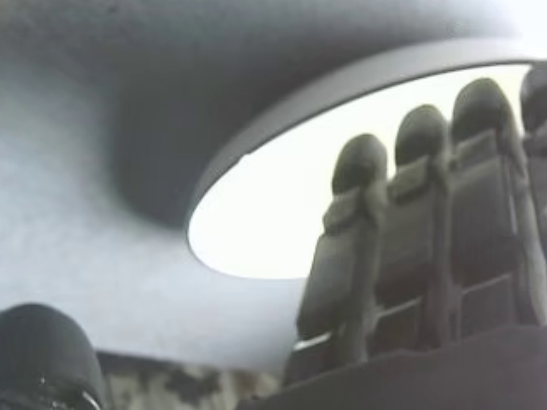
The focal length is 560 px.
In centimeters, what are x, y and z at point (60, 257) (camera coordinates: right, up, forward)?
(-9.6, -2.5, 27.7)

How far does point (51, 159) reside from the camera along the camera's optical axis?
8.08 inches

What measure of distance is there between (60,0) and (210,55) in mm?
42

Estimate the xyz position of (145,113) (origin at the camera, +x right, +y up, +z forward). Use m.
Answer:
(-0.040, 0.029, 0.194)

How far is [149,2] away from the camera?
6.04 inches

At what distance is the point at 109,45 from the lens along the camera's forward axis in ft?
0.54

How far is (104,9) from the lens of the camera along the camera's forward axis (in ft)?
0.50

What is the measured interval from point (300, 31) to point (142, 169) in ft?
0.28

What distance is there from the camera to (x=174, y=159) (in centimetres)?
22.2

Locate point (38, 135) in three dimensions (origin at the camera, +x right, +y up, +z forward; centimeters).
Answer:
(-7.1, 2.1, 19.2)

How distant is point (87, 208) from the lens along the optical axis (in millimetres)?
241

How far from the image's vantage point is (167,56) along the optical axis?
0.564 feet

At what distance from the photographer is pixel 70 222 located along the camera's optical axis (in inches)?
9.82

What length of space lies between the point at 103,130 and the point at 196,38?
1.96 inches

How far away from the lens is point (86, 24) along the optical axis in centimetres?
15.6
